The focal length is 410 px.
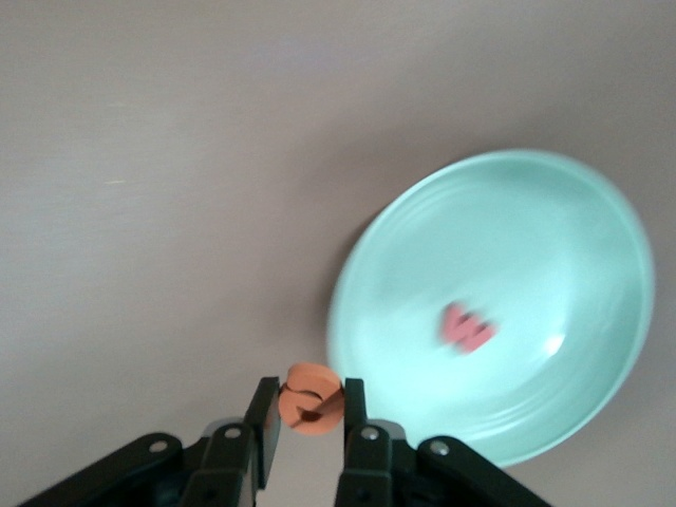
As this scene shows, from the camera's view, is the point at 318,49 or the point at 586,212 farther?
the point at 586,212

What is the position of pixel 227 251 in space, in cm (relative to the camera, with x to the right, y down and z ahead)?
(-6.5, -0.2, 23.6)

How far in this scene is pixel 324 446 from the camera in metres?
0.273

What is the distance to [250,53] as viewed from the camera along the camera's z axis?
214mm

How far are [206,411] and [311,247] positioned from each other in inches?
4.89

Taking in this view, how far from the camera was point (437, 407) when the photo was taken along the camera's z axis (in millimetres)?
268

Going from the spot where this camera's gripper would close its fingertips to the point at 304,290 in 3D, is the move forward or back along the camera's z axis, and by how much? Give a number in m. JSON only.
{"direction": "forward", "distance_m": 0.083}

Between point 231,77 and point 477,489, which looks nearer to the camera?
point 477,489

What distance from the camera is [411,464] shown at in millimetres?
110

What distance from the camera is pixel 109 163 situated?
21.7cm

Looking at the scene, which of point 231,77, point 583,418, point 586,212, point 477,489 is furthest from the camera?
point 583,418

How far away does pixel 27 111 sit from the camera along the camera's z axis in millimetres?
207

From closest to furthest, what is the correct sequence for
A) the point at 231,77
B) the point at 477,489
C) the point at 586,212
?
the point at 477,489
the point at 231,77
the point at 586,212

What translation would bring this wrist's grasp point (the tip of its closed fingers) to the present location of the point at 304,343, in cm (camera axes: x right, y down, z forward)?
(-1.2, -0.5, 9.1)

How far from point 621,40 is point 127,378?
355 millimetres

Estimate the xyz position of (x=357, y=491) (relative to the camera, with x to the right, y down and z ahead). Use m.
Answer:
(0.004, 0.051, 0.088)

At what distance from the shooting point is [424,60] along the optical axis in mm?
226

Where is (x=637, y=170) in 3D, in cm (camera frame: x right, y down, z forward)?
(18.8, -5.4, 25.7)

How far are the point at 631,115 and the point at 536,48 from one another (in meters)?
0.076

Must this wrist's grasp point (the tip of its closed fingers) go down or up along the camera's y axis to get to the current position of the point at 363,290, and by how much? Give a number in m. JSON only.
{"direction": "up", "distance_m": 0.039}

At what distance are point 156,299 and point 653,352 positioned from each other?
0.339m

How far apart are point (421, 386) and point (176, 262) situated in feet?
0.556

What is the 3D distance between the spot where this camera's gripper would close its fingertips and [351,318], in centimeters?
7.9

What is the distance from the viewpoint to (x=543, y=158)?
221mm

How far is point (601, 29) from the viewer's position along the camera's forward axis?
23.4cm

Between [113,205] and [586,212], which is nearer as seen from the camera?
[113,205]

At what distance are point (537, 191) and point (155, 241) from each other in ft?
0.730
